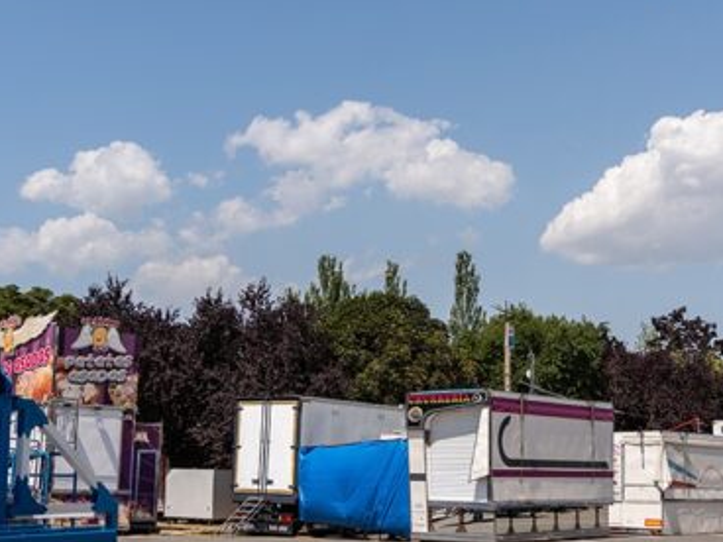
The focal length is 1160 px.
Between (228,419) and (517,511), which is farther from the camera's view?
(228,419)

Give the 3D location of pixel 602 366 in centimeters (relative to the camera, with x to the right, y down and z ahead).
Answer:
(1418, 562, 6811)

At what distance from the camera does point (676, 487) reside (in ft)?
109

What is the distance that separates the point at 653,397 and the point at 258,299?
23.1m

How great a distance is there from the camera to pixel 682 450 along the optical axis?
110 feet

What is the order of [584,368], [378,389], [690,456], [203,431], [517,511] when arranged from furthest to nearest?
[584,368] → [378,389] → [203,431] → [690,456] → [517,511]

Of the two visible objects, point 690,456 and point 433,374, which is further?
point 433,374

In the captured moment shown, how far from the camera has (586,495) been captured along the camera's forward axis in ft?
102

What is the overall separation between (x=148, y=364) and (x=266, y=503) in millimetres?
12238

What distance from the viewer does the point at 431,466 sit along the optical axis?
1112 inches

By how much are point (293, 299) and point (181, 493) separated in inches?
470

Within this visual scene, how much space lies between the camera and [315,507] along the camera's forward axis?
30355 millimetres

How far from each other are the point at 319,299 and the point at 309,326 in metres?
32.3

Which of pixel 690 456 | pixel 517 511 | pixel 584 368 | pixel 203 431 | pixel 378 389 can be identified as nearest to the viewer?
pixel 517 511

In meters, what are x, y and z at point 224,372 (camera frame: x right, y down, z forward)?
(-4.88, 3.63, 42.01)

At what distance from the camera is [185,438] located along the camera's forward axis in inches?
1621

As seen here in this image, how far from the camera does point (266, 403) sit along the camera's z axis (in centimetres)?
3108

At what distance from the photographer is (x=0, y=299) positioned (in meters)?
77.8

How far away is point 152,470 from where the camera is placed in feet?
109

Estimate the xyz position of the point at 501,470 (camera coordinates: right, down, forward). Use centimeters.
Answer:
(332, 471, 2743)

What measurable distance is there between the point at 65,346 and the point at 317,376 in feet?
35.8

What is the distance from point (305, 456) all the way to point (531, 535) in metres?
6.17

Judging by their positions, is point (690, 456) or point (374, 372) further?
point (374, 372)
